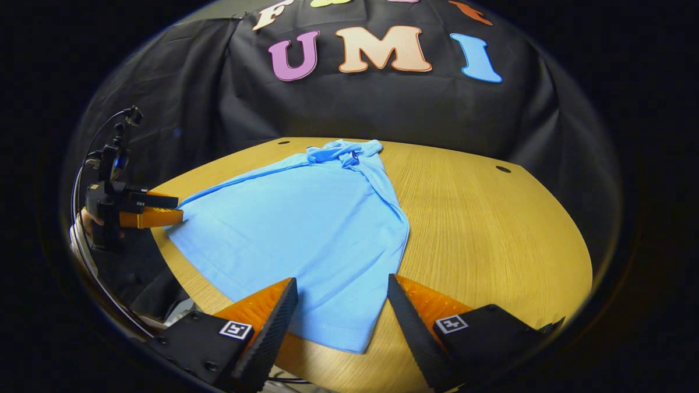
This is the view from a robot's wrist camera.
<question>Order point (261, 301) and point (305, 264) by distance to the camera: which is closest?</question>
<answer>point (261, 301)</answer>
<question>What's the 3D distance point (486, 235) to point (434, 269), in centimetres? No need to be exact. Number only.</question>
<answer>11</answer>
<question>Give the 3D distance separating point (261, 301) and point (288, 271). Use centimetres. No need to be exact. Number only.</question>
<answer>7</answer>
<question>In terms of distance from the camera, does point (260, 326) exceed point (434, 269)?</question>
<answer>no</answer>
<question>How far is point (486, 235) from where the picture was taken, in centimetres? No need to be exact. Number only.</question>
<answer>19</answer>
